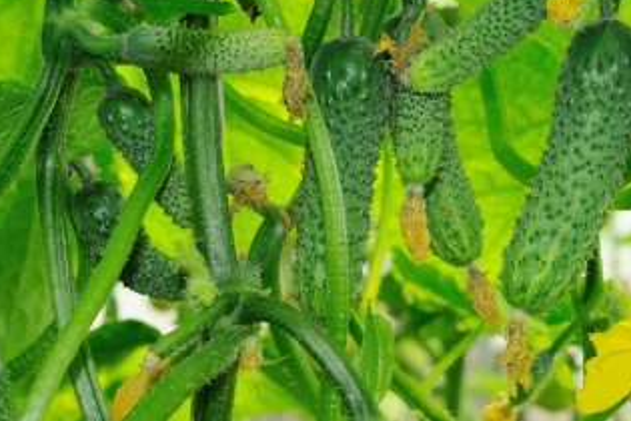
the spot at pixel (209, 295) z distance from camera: 77cm
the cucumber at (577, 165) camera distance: 77cm
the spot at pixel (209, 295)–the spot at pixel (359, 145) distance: 7cm
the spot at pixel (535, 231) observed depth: 77cm
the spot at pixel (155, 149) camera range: 79cm
